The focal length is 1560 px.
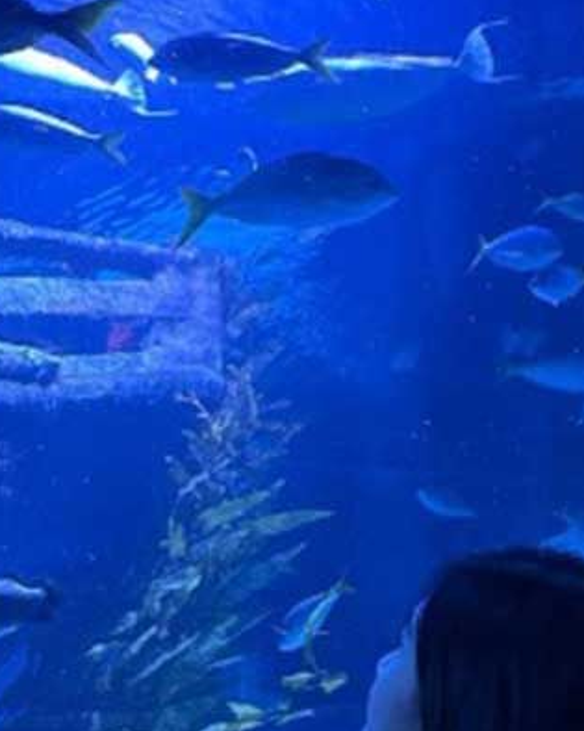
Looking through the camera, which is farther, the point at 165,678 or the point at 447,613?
the point at 165,678

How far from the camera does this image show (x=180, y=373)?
6637mm

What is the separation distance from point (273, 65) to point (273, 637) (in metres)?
2.54

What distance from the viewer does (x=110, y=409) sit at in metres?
6.58

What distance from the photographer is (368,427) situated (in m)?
6.81

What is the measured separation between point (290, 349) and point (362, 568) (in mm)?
984

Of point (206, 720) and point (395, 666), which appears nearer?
point (395, 666)

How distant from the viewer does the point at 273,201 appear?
4.56 metres

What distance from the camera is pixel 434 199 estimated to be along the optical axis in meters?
6.96

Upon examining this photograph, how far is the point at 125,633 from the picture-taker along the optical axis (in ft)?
20.1

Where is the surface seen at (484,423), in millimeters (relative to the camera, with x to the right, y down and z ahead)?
(838, 253, 6761)

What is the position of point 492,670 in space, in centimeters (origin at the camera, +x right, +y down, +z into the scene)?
(14, 22, 110)

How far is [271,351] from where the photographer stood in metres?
6.68

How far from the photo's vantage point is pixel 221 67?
4.49m

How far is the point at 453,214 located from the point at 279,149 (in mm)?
834

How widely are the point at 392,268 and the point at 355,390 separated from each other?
563mm

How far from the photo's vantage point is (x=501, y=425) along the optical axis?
6743mm

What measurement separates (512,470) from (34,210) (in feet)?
7.68

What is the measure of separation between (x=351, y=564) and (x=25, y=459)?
1421 millimetres

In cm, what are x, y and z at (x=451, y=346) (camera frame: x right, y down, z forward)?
(70, -9, 685)

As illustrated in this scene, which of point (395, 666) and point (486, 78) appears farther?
point (486, 78)
